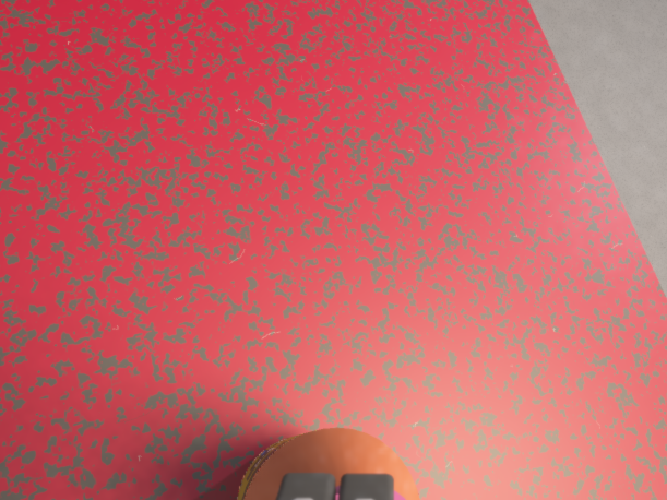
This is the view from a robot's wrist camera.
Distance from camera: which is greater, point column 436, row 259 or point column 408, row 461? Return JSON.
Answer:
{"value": "point column 436, row 259"}
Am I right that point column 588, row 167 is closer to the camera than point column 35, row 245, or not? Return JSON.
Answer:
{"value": false}
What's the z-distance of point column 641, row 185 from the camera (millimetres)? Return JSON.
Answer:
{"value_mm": 1288}
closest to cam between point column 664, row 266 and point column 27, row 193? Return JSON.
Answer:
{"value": "point column 27, row 193"}
